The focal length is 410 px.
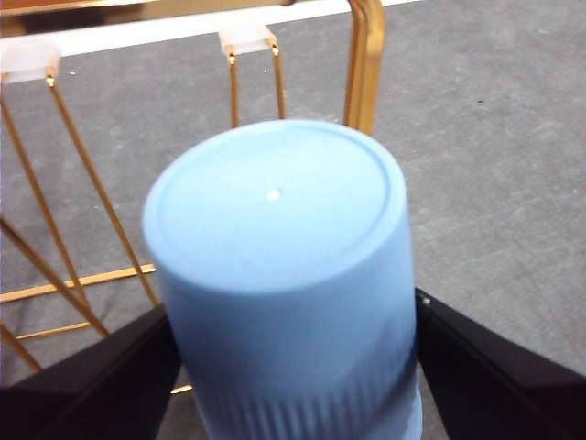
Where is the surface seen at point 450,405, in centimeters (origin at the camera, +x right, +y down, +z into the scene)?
(3.8, 4.6, 10.5)

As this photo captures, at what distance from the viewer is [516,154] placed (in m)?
0.36

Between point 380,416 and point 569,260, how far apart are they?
23.8 centimetres

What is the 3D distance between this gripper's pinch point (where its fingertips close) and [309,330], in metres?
0.05

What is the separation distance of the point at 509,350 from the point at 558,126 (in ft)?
1.22

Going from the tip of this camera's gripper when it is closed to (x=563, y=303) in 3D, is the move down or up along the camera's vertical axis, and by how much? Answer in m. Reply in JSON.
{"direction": "down", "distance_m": 0.023}

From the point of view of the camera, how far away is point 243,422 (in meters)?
0.09

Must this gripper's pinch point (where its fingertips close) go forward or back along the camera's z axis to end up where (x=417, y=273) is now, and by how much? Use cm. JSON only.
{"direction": "forward", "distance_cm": 13.7}

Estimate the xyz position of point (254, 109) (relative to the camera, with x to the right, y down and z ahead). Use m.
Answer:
(-0.046, -0.111, 0.417)

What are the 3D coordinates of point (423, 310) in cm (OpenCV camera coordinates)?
(3.5, 2.5, 11.8)

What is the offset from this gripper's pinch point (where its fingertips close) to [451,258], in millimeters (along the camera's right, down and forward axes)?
(102, -2, 145)

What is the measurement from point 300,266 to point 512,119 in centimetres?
39.1

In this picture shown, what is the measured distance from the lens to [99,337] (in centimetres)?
24.1

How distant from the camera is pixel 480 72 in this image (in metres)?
0.46

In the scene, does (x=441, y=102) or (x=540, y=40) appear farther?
(x=540, y=40)

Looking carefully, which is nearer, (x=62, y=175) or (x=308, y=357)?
(x=308, y=357)

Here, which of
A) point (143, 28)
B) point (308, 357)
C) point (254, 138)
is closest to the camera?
point (308, 357)

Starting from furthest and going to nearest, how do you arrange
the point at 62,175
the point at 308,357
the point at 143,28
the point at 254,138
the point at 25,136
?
the point at 143,28 > the point at 25,136 > the point at 62,175 > the point at 254,138 > the point at 308,357

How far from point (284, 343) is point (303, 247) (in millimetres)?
19

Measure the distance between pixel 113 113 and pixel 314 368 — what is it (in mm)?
406

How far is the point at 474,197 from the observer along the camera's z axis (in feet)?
1.05

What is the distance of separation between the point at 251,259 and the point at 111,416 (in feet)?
0.15

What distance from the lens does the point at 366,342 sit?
3.44 inches

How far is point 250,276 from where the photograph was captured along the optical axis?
76 millimetres

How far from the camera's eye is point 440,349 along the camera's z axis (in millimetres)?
109

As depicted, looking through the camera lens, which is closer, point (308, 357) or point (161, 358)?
point (308, 357)

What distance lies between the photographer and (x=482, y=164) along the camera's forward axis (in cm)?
34.9
